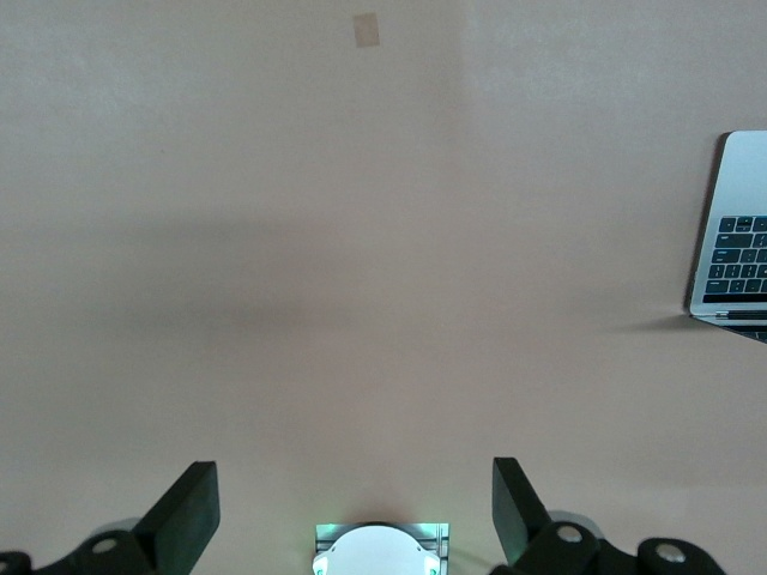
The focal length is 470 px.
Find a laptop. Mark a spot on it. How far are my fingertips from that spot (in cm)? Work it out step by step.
Where the fingertips would meet: pixel (358, 468), depth ≈ 16.4 cm
Laptop: pixel (728, 290), depth ≈ 54.5 cm
Ahead = object depth − fingertip depth = 54.5 − 16.4 = 38.1 cm
Right of the fingertips ≈ 41.4 cm
Down from the fingertips ≈ -6.5 cm
Straight-line distance = √(ahead² + right² + down²) = √(38.1² + 41.4² + (-6.5)²) = 56.6 cm
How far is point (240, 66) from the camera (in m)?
0.472
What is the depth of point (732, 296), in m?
0.548
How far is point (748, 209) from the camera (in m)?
0.514
